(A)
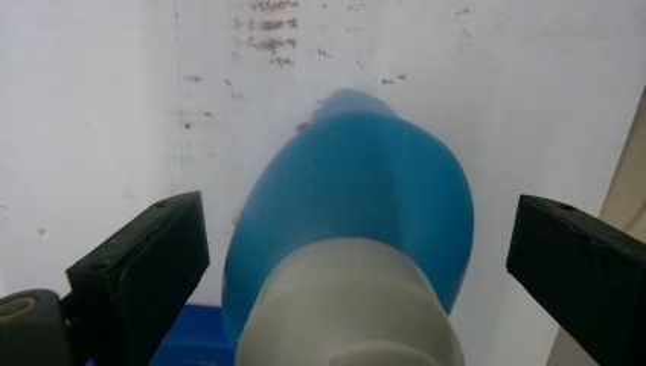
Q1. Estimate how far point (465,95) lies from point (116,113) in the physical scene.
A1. Around 24.2 centimeters, point to point.

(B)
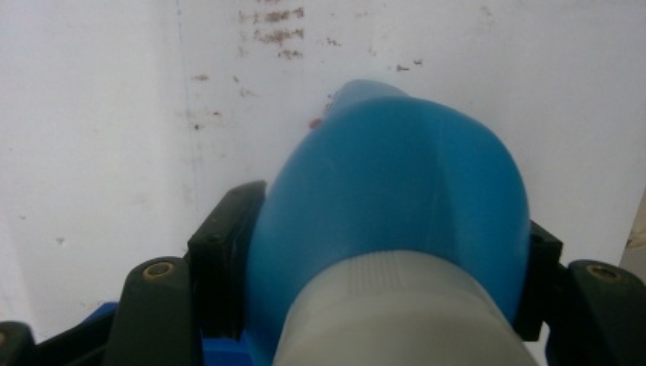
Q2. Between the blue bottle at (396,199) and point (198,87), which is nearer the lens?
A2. The blue bottle at (396,199) is the nearer one.

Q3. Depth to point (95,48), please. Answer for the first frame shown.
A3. The depth is 21.7 centimeters.

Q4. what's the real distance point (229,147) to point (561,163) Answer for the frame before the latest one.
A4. ~24.0 centimeters

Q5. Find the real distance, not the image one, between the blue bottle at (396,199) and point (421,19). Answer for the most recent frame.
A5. Approximately 17.5 centimeters.

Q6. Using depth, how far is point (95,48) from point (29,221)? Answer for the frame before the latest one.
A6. Roughly 14.1 centimeters.

